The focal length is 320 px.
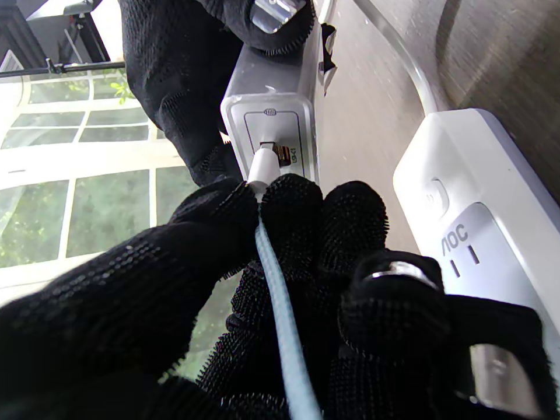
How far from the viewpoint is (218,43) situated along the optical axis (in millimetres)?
159

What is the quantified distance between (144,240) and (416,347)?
6.1cm

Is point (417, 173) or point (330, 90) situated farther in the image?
point (330, 90)

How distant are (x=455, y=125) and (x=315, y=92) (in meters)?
0.06

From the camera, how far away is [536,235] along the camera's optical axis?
0.09 metres

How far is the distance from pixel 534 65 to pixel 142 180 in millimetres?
816

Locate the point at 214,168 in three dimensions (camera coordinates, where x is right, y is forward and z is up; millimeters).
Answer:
(-33, 166, 21)

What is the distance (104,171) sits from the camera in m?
0.82

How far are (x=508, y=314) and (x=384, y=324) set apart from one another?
29 mm

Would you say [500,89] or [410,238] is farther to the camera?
[410,238]

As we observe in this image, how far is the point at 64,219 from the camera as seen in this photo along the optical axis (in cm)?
73.1

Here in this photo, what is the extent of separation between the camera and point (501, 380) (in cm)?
5.2

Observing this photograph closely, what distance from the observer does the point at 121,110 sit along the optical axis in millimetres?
956

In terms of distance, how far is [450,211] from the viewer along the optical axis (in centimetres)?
11.4

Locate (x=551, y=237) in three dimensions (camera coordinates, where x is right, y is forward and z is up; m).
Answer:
(0.085, 0.093, -0.008)

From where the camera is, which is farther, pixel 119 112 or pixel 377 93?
pixel 119 112

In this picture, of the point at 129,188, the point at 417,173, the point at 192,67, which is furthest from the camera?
the point at 129,188

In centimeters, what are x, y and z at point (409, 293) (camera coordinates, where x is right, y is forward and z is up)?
(2.5, 5.9, -1.6)

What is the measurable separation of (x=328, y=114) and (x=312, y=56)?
0.22m

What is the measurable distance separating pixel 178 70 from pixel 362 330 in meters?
0.14

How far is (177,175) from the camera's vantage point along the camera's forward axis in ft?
2.68

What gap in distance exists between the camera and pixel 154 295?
63mm

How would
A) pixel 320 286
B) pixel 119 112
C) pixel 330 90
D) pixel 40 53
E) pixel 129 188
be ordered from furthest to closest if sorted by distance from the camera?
pixel 40 53, pixel 119 112, pixel 129 188, pixel 330 90, pixel 320 286
